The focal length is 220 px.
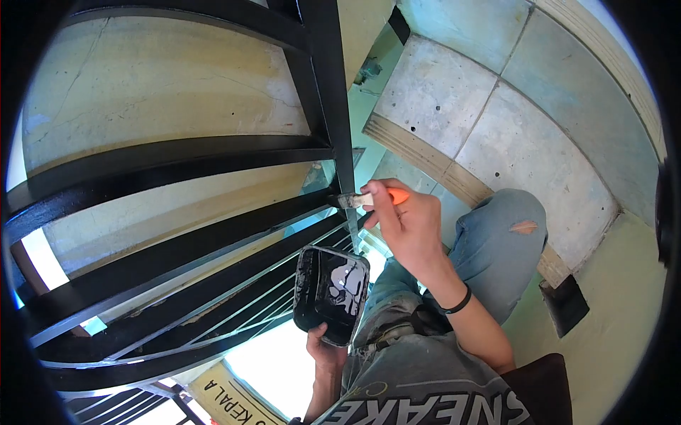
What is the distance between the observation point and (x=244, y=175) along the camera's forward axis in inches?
9.47

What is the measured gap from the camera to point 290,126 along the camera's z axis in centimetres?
24.9

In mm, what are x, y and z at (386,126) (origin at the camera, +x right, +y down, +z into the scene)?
(95, -180, 419)

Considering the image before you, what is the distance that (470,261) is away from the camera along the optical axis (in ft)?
0.935

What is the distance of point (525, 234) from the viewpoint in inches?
7.98

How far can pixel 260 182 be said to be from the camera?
0.277 metres

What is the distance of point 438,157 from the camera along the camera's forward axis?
0.382 metres

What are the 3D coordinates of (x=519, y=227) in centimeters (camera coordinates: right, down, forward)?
(22.7, 1.8, 20.6)

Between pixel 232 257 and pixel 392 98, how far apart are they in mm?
422

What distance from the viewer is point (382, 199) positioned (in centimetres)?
24.0

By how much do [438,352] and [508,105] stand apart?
0.447 m

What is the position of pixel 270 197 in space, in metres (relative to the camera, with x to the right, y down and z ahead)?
(-0.107, -0.025, 0.321)

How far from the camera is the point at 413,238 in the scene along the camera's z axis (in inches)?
9.21

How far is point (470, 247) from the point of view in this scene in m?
0.290

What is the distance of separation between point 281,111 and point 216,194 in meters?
0.119
